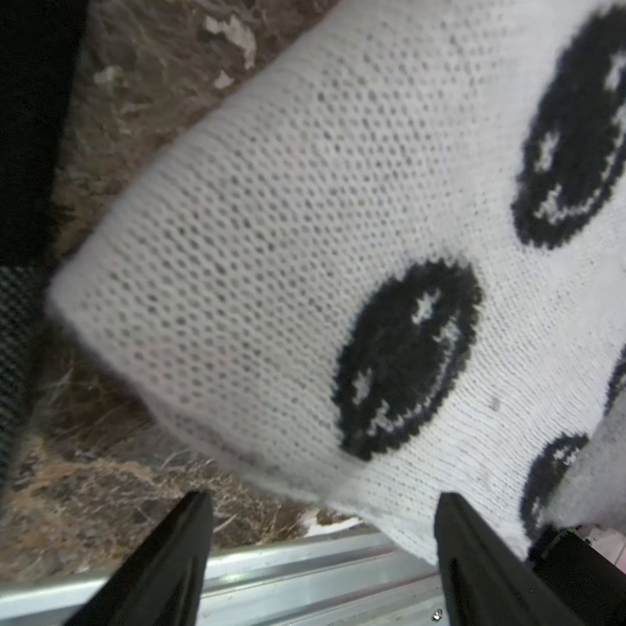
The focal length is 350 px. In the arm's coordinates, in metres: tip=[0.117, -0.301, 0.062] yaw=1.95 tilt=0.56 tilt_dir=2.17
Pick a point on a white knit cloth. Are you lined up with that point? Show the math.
White knit cloth: pixel (381, 285)
Going straight down, the gripper lands at: (308, 485)
Error right in the picture: about 0.023 m
Error up in the picture: about 0.054 m
Picture right, in the arm's axes = (cos(yaw), sin(yaw)) = (cos(1.95), sin(1.95)) = (-0.370, 0.929)
Picture up, in the arm's axes = (-sin(yaw), cos(yaw)) = (-0.929, -0.370)
Move = error right * picture right + error up * picture up = 0.023 * (-0.370, 0.929) + 0.054 * (-0.929, -0.370) = (-0.059, 0.001) m
Goal = tip + move = (0.117, -0.301) + (-0.059, 0.001) = (0.058, -0.300) m
Distance to move = sqrt((-0.059)^2 + 0.001^2) = 0.059 m
Lined up (within 0.02 m)? 0.059 >= 0.02, so no
